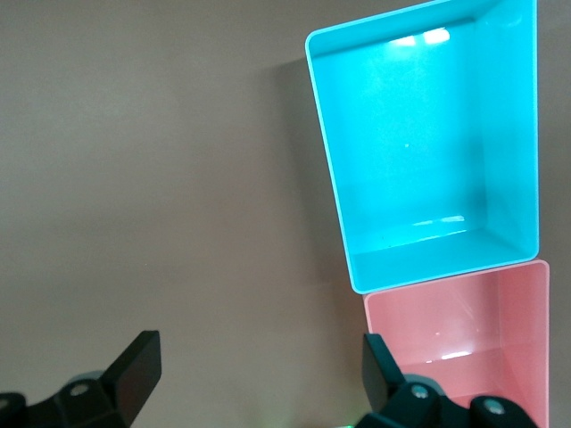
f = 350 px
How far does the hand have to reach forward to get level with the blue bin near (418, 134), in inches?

Approx. 13.7in.

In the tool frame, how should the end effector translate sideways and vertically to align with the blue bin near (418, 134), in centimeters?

It's 20.3cm right and 13.7cm up in the gripper's frame.

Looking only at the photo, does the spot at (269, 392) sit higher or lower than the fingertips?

The spot at (269, 392) is lower in the photo.

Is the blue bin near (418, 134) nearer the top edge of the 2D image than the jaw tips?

Yes.

